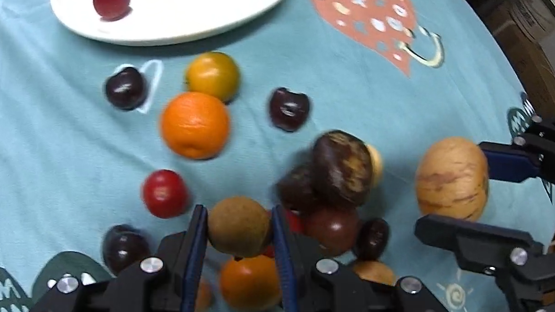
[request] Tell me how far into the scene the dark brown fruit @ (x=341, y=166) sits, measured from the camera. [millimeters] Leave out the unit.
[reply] 142
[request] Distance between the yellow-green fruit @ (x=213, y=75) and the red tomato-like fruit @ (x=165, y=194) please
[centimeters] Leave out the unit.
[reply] 8.4
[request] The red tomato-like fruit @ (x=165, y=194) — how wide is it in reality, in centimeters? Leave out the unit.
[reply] 2.8
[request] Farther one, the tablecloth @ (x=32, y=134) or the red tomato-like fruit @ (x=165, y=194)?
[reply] tablecloth
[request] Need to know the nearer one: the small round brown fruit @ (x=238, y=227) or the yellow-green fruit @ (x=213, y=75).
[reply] small round brown fruit
